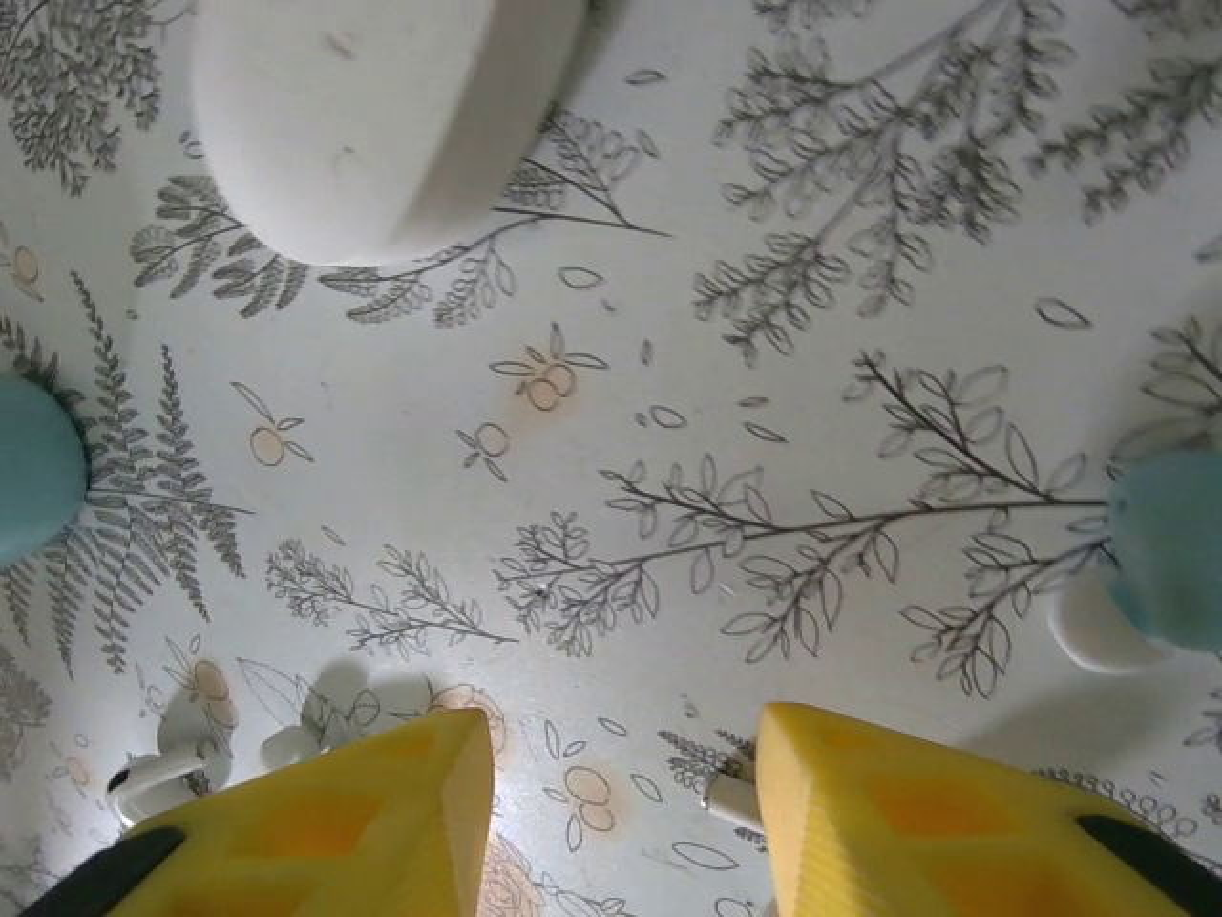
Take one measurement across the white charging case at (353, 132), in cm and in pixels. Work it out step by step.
Real size ≈ 4.3 cm
Opposite edges: (199, 132), (535, 132)
Size in pixels = 535 − 199 = 336 px
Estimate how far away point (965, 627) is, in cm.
9.8
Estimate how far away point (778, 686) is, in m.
0.112
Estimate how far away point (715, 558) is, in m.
0.111
